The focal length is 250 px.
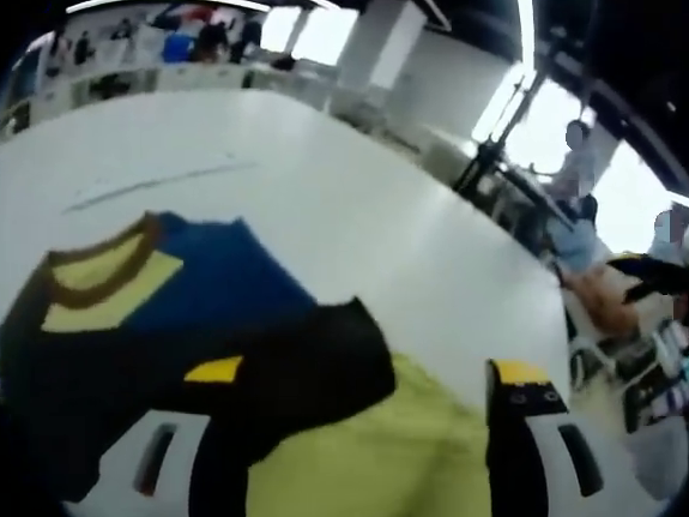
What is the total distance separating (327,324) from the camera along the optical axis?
0.602 ft

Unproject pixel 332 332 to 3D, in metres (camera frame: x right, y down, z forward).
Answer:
(-0.009, 0.053, 0.178)

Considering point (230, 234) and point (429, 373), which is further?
point (230, 234)

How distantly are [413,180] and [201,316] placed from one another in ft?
1.690

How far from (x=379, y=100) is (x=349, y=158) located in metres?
3.421

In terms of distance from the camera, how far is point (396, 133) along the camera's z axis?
4.662m

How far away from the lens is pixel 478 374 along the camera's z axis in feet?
0.679

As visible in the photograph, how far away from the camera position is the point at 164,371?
118 mm

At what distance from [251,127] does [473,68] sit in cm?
488.9

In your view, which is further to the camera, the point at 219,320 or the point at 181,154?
the point at 181,154

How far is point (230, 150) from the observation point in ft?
1.178

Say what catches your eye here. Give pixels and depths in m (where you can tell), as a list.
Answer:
- white table (332, 215): 0.322 m
- yellow-green template sheet (380, 479)

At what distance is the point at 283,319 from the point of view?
0.590ft

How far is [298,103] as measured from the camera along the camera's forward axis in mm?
795

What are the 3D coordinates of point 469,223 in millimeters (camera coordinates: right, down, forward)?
(259, -73, 485)

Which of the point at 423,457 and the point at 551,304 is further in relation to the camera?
the point at 551,304

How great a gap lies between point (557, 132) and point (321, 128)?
4350 millimetres

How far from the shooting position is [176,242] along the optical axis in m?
0.192
